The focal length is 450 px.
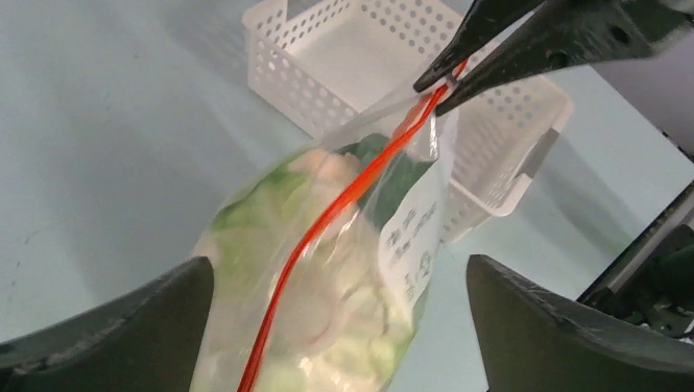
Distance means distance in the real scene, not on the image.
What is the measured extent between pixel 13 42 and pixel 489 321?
49.8 centimetres

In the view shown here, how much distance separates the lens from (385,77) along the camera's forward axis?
53.5 centimetres

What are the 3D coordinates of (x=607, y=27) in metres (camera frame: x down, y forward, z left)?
(-0.053, 0.143, -0.082)

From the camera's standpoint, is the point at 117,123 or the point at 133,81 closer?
the point at 117,123

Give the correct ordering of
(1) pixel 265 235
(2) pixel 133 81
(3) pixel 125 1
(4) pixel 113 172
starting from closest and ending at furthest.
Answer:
(1) pixel 265 235
(4) pixel 113 172
(2) pixel 133 81
(3) pixel 125 1

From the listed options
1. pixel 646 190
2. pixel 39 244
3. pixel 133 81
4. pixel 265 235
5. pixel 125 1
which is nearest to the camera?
pixel 265 235

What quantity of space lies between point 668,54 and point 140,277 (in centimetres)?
76.6

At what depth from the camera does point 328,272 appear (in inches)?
7.31

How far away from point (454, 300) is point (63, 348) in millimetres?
376

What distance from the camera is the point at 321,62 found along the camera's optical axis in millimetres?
519

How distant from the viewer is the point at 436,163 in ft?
0.747

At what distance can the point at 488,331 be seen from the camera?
12.9 centimetres

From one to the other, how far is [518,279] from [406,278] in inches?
3.84

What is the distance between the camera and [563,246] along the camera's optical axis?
0.484 metres

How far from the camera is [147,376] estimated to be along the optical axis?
3.85 inches

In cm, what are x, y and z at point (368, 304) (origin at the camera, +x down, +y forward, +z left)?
(4.8, 19.5, -1.0)

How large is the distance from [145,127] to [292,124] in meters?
0.139

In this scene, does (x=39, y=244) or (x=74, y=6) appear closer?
(x=39, y=244)

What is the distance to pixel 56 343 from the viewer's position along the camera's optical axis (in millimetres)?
76

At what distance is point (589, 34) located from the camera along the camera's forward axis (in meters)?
0.150

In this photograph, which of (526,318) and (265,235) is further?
(265,235)

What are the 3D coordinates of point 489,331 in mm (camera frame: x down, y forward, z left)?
(39, 127, -41)

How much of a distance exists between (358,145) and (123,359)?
14.5cm
